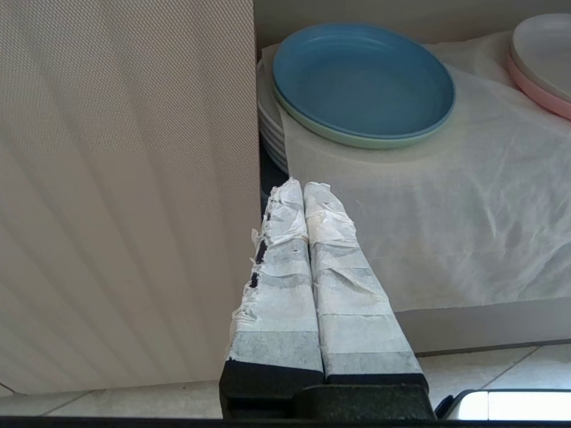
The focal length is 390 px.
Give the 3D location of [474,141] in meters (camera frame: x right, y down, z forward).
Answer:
(0.189, -0.073, 0.396)

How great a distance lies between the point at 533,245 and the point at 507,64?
0.703ft

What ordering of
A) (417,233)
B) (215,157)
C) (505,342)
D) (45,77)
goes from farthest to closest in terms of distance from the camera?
(505,342) > (417,233) > (215,157) > (45,77)

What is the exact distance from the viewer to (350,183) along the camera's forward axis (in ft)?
1.18

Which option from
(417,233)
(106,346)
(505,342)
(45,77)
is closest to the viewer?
(45,77)

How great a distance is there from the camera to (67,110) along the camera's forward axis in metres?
0.23

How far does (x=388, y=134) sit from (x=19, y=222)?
33.0 cm

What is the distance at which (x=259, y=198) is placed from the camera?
0.31m

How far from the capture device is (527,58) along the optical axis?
1.486 ft

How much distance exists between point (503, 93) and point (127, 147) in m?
0.40

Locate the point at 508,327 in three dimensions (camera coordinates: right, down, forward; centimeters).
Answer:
(34.6, 17.7, 61.0)

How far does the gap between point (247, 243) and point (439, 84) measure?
27.4cm

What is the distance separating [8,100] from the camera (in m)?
0.22

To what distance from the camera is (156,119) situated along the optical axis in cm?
24.1

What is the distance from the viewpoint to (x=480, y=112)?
0.42m

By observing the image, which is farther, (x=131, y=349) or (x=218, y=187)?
(x=131, y=349)

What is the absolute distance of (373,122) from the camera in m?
0.39

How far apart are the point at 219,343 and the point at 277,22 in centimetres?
45.3

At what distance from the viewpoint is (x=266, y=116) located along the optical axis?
0.38 meters

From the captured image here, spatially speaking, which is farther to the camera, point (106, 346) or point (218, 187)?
point (106, 346)

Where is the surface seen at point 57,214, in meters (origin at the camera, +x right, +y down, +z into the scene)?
(-0.180, 0.001, 0.296)

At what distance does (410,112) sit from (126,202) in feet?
0.95

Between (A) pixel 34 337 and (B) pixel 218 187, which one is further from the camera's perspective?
(A) pixel 34 337
